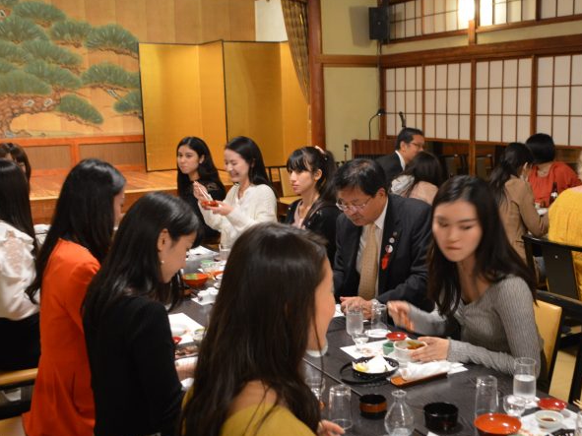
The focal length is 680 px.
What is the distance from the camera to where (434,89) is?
794 centimetres

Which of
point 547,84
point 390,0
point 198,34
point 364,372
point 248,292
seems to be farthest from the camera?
point 198,34

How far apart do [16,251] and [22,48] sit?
7.40 m

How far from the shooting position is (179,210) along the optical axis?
6.49 feet

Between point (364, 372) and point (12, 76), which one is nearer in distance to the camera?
point (364, 372)

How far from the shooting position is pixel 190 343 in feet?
8.50

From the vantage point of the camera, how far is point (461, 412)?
6.04 ft

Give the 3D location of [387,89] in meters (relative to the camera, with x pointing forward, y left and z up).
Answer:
(8.90, -1.28, 1.71)

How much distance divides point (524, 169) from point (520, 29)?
8.91 ft

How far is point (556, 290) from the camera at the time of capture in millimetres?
3926

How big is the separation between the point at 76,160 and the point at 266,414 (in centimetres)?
946

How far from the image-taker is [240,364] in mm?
1203

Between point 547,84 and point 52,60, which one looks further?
point 52,60

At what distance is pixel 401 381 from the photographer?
2.04m

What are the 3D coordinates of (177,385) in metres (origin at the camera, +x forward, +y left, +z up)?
(1.86, 0.30, -0.45)

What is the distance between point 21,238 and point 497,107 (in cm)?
537

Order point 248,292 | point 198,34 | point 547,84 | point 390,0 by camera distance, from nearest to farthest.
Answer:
point 248,292 → point 547,84 → point 390,0 → point 198,34

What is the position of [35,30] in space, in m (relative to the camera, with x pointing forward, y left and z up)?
(9.67, 3.44, 2.56)

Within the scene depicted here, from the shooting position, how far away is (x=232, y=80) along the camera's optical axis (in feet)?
29.9

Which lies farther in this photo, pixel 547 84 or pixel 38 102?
pixel 38 102

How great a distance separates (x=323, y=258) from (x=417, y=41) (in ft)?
24.3

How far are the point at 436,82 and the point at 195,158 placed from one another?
13.2 feet

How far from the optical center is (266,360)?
3.96ft
